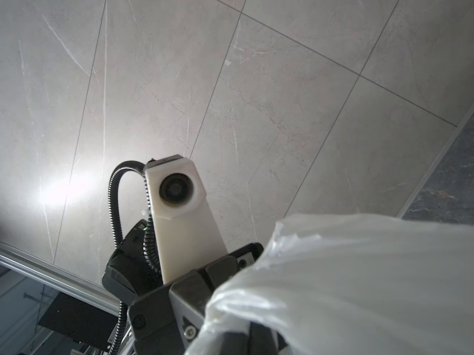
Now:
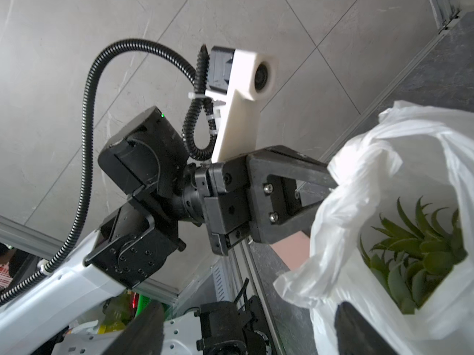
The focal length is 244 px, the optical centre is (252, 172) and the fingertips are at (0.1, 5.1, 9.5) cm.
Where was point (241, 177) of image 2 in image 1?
[167, 312]
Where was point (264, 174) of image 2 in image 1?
[180, 314]
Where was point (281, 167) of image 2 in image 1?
[187, 309]
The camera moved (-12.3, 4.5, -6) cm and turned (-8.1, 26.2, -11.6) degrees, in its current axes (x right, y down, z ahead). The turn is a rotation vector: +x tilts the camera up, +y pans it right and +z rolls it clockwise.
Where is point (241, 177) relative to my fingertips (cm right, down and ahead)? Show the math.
Match in image 1: (167, 312)
Lens distortion: small
Without the rotation = (167, 312) rotated by (8.1, -26.2, 11.6) degrees = (-16, 272)
Shift in x = -16 - 241 = -257 px
Pixels from centre = -16 - 252 = -268 px
Depth = (focal length × move right - pixels from centre × move ahead) / shift = (244 × (-12.3) - (-268) × (-6)) / (-257) = (-3001.2 - 1608) / (-257) = -4609.2 / (-257) = 17.9 cm
Right of the camera = (x - centre x) × depth / focal length = (241 - 252) × 17.9 / 244 = -0.8 cm
Down from the camera = (y - centre y) × depth / focal length = (177 - 172) × 17.9 / 244 = 0.4 cm
From the fingertips = (right, down, depth) - fingertips = (-0.8, 0.4, 17.9) - (0.1, 5.1, 9.5) = (-0.9, -4.7, 8.4) cm
Would closing now pinch that exact spot? no
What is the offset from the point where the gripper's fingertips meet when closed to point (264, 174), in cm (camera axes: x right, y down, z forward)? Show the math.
Match in image 1: (180, 314)
Lens distortion: small
Without the rotation = (180, 314) rotated by (8.1, -26.2, 11.6) degrees = (6, 274)
Shift in x = 6 - 264 = -258 px
Pixels from centre = 6 - 252 = -246 px
Depth = (focal length × move right - pixels from centre × move ahead) / shift = (244 × (-12.3) - (-246) × (-6)) / (-258) = (-3001.2 - 1476) / (-258) = -4477.2 / (-258) = 17.4 cm
Right of the camera = (x - centre x) × depth / focal length = (264 - 252) × 17.4 / 244 = 0.9 cm
Down from the camera = (y - centre y) × depth / focal length = (174 - 172) × 17.4 / 244 = 0.1 cm
From the fingertips = (right, down, depth) - fingertips = (0.9, 0.1, 17.4) - (0.1, 5.1, 9.5) = (0.8, -5.0, 7.9) cm
Would closing now pinch that exact spot? no
